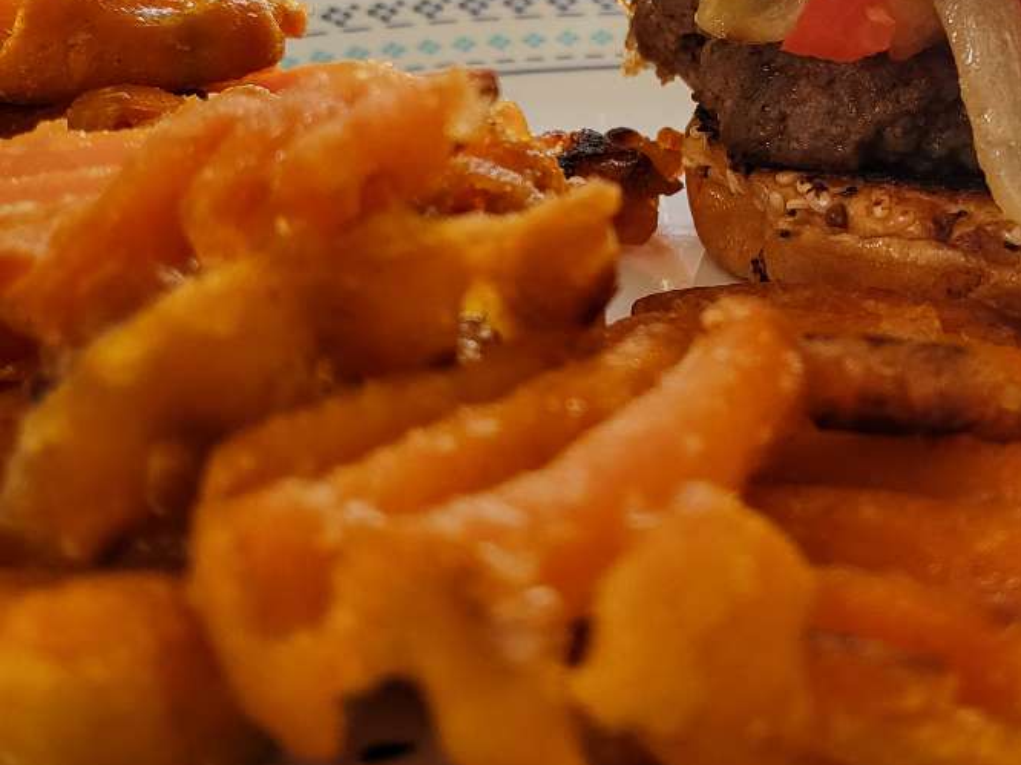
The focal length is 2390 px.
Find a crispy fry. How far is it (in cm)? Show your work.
Location: (480, 549)
Opposite edges: (241, 699), (791, 351)
Apparent size = √((791 − 241)² + (699 − 351)²) = 651 px
True size ≈ 4.6 cm
Distance from the camera = focal length × true size ÷ apparent size = 2390 × 4.6 ÷ 651 = 16.9 cm
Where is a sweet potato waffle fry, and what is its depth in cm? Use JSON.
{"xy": [984, 583], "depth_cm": 18.0}
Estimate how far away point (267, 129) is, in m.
0.19
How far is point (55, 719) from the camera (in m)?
0.17
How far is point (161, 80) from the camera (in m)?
0.26
